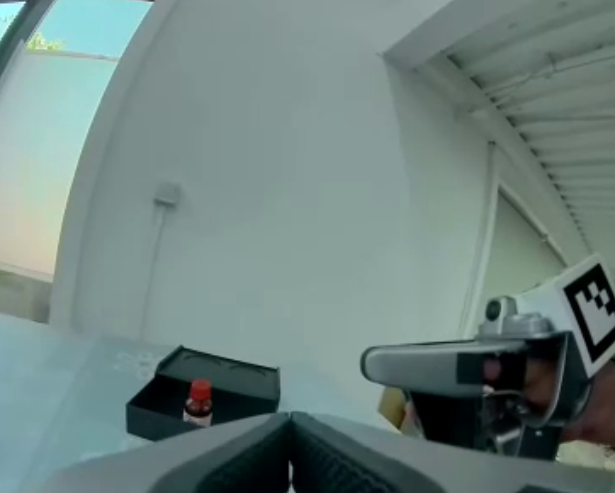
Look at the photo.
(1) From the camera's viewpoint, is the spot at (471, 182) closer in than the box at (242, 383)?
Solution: no
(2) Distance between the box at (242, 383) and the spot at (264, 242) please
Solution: 26.7 inches
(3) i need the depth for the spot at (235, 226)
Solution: 40.2 inches
